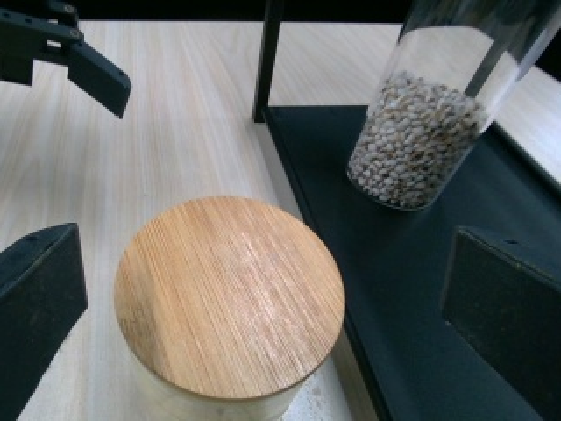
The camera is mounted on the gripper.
Q1. Is the width of the wooden lid above 20 cm?
A1. nope

Q2. Need depth of the wooden lid from the camera. Give it in centimeters. Digits only.
A2. 14.9

